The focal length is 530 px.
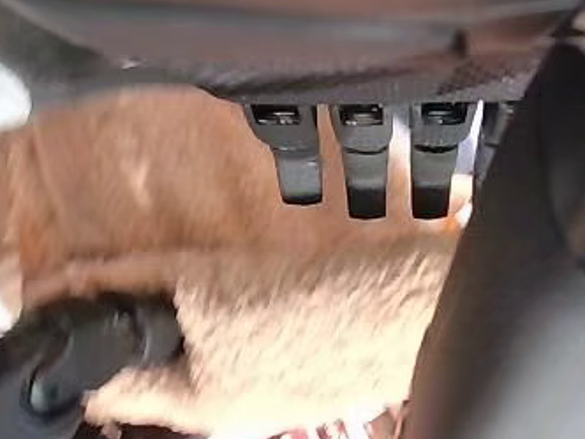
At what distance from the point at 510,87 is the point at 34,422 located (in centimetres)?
15.8

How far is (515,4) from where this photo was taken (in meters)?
0.052

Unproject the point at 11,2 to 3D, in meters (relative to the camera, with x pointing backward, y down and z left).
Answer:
(-0.069, -0.024, 0.031)

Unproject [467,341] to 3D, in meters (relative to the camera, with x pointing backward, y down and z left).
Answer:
(-0.065, 0.016, -0.022)

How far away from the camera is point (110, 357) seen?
173 millimetres

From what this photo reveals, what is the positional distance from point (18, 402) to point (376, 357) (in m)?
0.100

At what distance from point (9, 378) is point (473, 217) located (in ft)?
0.464

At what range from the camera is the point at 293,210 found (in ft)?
0.563

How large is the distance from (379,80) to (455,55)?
1.4 centimetres

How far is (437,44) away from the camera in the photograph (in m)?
0.059

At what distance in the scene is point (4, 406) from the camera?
0.160 metres

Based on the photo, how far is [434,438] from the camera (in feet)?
0.244

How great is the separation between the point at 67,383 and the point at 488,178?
0.477 ft

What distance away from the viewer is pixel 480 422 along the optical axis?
0.214ft

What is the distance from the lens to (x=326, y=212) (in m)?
0.168

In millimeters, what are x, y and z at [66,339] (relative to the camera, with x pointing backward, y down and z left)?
(-164, 34, 63)

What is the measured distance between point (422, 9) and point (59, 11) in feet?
0.131

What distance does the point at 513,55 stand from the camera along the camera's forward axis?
0.062 metres
